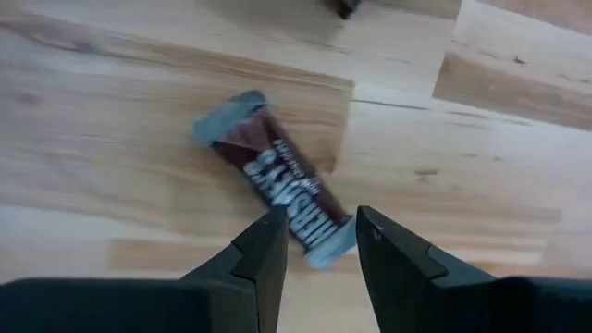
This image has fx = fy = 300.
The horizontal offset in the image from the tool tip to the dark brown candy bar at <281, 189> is 0.017 m left.
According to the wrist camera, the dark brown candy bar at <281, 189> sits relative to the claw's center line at 0.004 m up.
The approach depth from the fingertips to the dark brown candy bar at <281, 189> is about 0.019 m.
